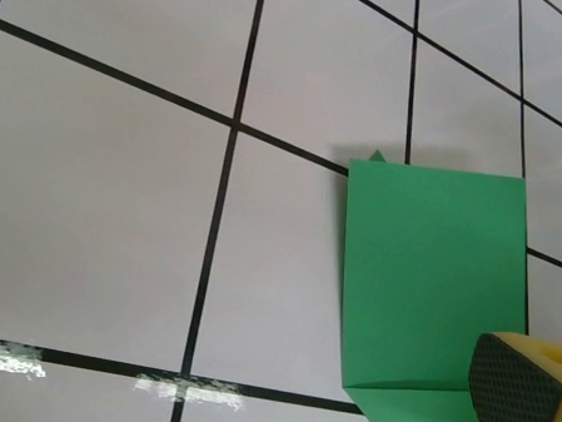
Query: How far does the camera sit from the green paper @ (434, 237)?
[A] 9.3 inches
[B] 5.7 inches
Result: A
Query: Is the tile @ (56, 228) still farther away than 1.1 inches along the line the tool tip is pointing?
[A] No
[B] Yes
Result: B
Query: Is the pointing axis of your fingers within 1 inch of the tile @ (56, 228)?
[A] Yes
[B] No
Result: B
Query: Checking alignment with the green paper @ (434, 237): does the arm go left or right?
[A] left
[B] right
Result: B
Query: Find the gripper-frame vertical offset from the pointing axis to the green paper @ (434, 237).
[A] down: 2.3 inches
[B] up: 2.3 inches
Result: A
